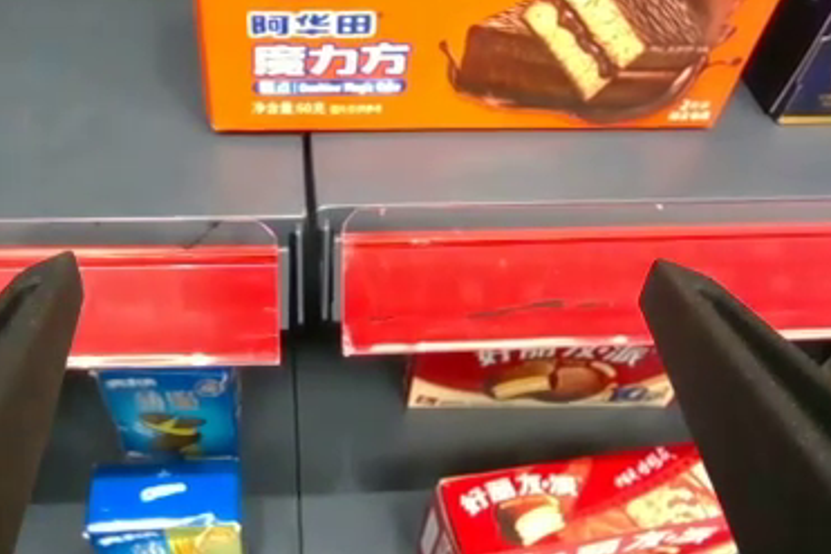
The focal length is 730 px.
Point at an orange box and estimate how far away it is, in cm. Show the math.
Location: (498, 10)
Edges: (195, 15), (769, 15)
Apparent size = 769 − 195 = 574 px
Actual size ≈ 17.4 cm
Distance from the camera = focal length × actual size / apparent size = 730 × 17.4 / 574 = 22.1 cm
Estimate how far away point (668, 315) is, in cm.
11.5
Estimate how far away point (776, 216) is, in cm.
23.6
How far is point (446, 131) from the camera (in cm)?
25.4
